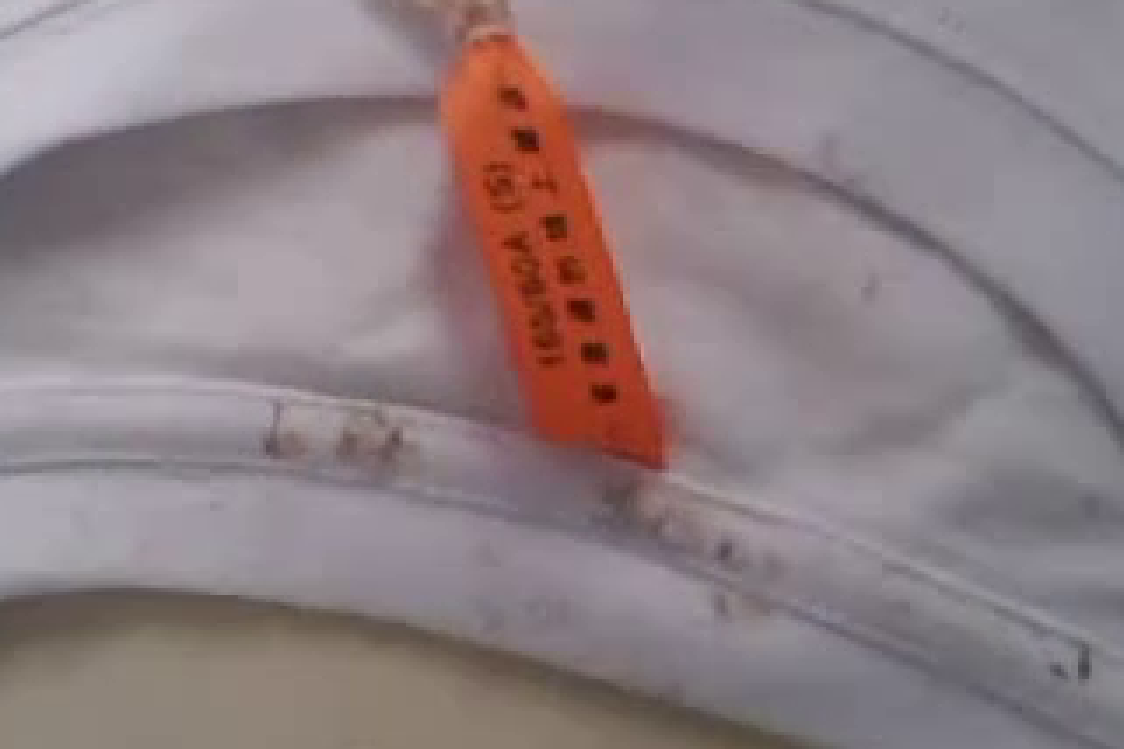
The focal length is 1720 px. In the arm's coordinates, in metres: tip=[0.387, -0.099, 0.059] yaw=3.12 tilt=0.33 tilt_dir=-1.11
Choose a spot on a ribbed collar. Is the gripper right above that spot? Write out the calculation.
Ribbed collar: pixel (393, 509)
Going straight down, the gripper lands at: (576, 424)
Error right in the picture ~ -0.022 m
Error up in the picture ~ -0.012 m
Picture right, in the arm's axes = (cos(yaw), sin(yaw)) = (cos(3.12), sin(3.12)) = (-1.000, 0.022)
Picture up, in the arm's axes = (-sin(yaw), cos(yaw)) = (-0.022, -1.000)
Move = error right * picture right + error up * picture up = -0.022 * (-1.000, 0.022) + (-0.012) * (-0.022, -1.000) = (0.022, 0.012) m
New position = tip + move = (0.387, -0.099) + (0.022, 0.012) = (0.409, -0.087) m
Distance to move = sqrt(0.022**2 + 0.012**2) = 0.025 m
Lined up (within 0.02 m)? 0.025 >= 0.02, so no
